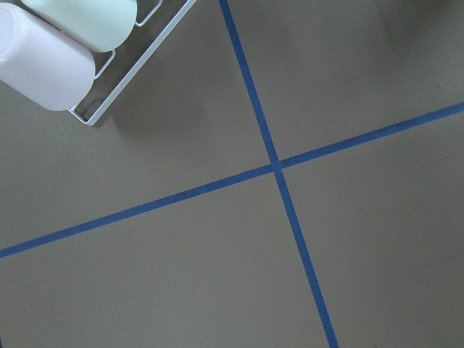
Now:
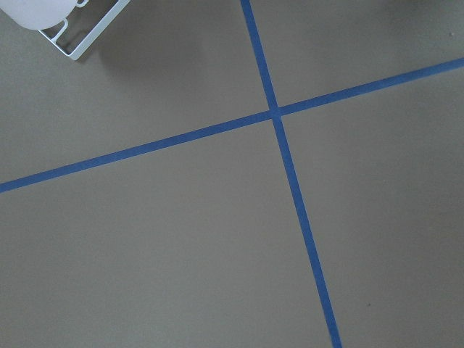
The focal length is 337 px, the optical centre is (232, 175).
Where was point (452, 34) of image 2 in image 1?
[440, 84]
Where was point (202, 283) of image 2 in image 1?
[215, 330]
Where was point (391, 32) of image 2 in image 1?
[382, 85]
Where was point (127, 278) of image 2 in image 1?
[144, 326]
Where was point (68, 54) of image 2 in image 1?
[86, 121]
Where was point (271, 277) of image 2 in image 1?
[280, 323]
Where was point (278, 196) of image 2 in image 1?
[283, 245]
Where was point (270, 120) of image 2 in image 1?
[272, 173]
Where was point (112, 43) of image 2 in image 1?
[124, 108]
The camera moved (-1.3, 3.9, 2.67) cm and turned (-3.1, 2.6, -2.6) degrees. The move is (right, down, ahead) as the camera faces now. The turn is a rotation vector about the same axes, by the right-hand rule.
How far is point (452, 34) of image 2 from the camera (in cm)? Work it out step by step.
Match in image 1: (440, 84)
Lens distortion: small
With the camera's turn undone = (440, 84) rotated by (3.1, -2.6, 2.6) degrees = (427, 76)
Parallax in y = 76 - 34 = 42 px
Pixels from centre = 76 - 175 = -99 px
Depth = (focal length * move down - pixels from centre * move ahead) / parallax = (337 * 3.9 - (-99) * 2.67) / 42 = (1314.3 - (-264.33)) / 42 = 1578.63 / 42 = 37.6 cm
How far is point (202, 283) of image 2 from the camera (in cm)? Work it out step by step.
Match in image 1: (215, 330)
Lens distortion: small
With the camera's turn undone = (215, 330) rotated by (3.1, -2.6, 2.6) degrees = (194, 308)
Parallax in y = 308 - 283 = 25 px
Pixels from centre = 308 - 175 = 133 px
Depth = (focal length * move down - pixels from centre * move ahead) / parallax = (337 * 3.9 - 133 * 2.67) / 25 = (1314.3 - 355.11) / 25 = 959.19 / 25 = 38.4 cm
